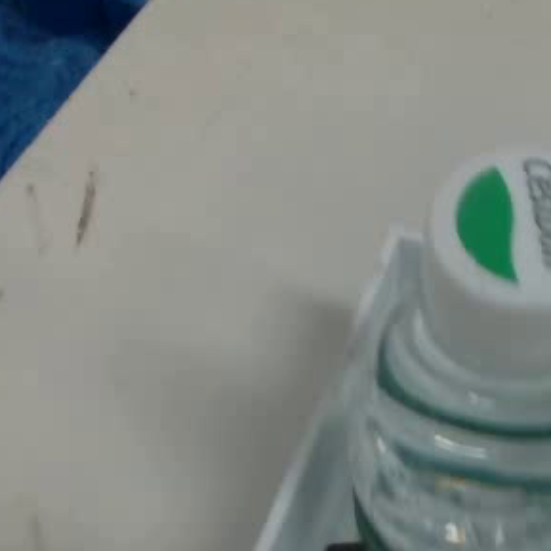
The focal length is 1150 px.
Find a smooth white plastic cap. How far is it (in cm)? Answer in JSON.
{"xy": [521, 229], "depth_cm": 19.3}
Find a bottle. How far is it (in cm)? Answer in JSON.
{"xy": [492, 403], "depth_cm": 21.1}
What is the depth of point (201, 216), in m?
0.41
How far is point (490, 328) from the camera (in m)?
0.19
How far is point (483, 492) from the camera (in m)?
0.23
